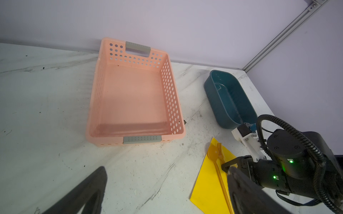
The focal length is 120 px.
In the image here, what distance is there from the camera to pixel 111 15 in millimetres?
372

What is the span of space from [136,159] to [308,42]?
0.898 m

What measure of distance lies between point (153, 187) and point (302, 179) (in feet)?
0.932

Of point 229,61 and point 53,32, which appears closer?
point 53,32

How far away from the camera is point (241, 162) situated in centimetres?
30.0

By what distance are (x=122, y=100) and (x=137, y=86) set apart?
74mm

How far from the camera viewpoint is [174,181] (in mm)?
308

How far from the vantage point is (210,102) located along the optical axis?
49.8 cm

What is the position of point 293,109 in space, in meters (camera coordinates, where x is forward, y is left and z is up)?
(0.623, -0.650, -0.020)

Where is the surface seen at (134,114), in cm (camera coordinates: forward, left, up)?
(35.7, 10.2, -2.5)

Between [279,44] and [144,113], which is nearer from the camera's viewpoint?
[144,113]

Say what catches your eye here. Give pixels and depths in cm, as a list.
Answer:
- blue tub [228,100]: 55.8 cm
- pink basket [130,96]: 38.1 cm

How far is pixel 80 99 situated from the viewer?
32.5 cm

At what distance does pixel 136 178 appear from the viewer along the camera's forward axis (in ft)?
0.930

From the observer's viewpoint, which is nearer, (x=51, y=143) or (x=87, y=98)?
(x=51, y=143)

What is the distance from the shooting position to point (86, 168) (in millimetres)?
259

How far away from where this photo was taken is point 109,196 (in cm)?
25.1

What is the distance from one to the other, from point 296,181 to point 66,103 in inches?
20.57
